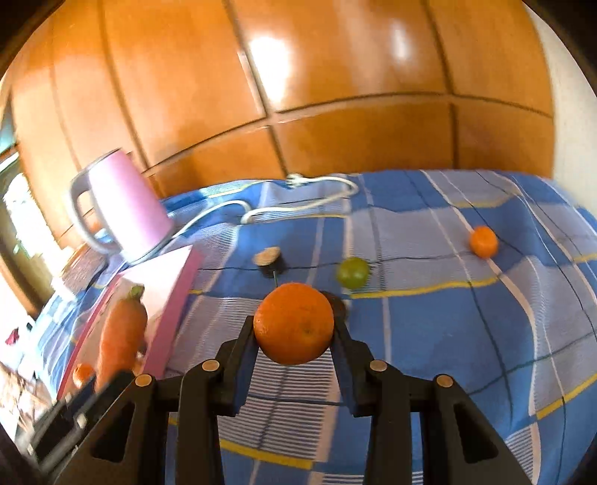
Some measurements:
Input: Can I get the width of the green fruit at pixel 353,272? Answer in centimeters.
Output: It measures about 3.4 centimeters.
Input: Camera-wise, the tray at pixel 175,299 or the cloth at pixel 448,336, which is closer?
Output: Pretty sure it's the cloth.
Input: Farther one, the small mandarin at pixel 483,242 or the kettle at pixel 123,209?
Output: That's the kettle.
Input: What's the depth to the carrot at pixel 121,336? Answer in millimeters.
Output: 114 millimeters, roughly.
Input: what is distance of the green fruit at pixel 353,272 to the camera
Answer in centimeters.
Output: That's 21.1 centimeters.
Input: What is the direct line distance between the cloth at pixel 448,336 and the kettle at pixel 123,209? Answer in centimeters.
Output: 53.0 centimeters or so.
